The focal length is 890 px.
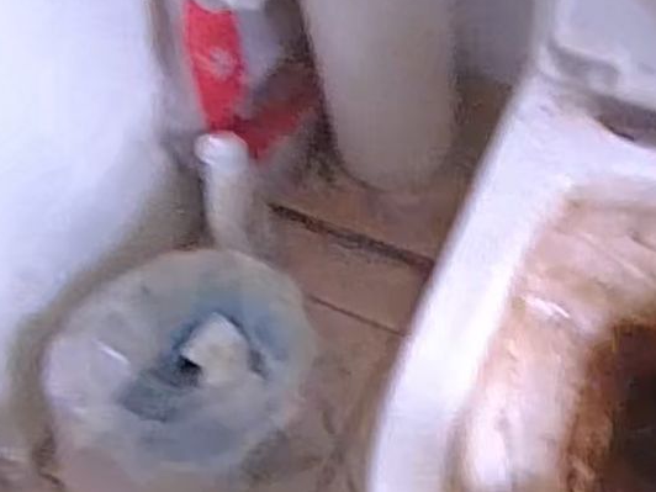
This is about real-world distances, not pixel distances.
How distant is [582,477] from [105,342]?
1.481 feet

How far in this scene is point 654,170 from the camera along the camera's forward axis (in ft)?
2.12

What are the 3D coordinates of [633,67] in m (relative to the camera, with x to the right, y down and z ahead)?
(0.214, -0.125, 0.597)

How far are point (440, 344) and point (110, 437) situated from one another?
39.0 cm

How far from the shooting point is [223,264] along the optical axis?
0.93 metres

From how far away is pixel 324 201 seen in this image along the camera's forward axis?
1086 mm

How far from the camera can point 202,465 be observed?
2.949 feet

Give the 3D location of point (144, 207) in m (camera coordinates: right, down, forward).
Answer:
(-0.188, -0.042, 0.962)

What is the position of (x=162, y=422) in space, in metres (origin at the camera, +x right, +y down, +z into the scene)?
(-0.152, 0.164, 0.875)

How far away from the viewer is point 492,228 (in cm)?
60.4

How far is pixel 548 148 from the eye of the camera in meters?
0.63

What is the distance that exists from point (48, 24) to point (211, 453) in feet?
1.41

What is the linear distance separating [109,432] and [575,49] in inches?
20.84

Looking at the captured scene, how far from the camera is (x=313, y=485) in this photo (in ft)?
3.09

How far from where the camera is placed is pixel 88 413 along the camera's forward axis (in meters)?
0.83

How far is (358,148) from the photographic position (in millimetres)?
1060

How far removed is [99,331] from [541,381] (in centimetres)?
41.8

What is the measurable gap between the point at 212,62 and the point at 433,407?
0.52 metres
